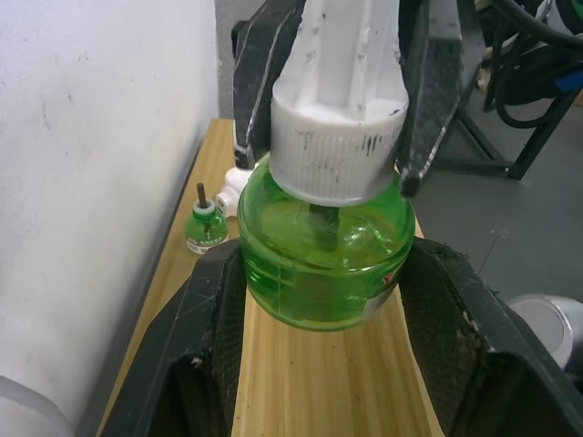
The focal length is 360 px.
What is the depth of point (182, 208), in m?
0.426
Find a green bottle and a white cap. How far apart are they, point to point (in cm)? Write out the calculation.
Green bottle: at (322, 264), depth ≈ 7.4 cm
White cap: at (341, 99), depth ≈ 5.8 cm
Offset in the image plane ≈ 2.9 cm
Depth offset = 7.4 - 5.8 = 1.6 cm
Straight-line distance = sqrt(offset in the image plane^2 + depth offset^2) = sqrt(2.9^2 + 1.6^2) = 3.3 cm
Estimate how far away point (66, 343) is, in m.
0.249
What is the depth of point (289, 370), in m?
0.281
